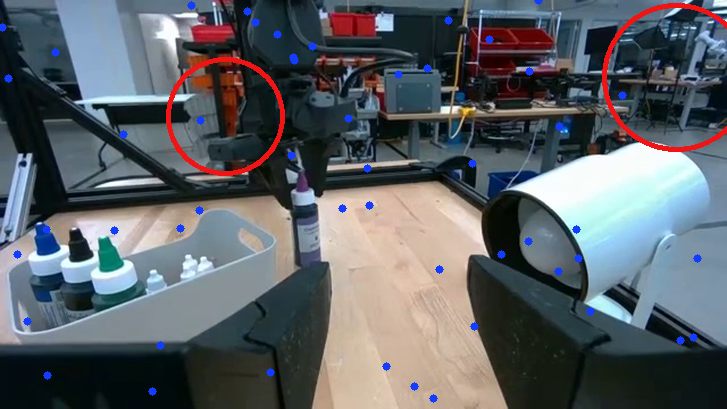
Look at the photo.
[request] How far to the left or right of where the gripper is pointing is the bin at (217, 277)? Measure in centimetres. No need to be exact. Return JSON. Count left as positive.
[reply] {"left_cm": 13}
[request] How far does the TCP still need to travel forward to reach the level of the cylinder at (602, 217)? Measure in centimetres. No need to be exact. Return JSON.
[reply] {"value_cm": 14}
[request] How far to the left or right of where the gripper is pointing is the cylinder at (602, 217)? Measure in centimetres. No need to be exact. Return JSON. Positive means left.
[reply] {"left_cm": -16}
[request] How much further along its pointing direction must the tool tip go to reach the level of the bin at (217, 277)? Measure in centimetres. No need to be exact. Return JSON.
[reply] {"value_cm": 15}
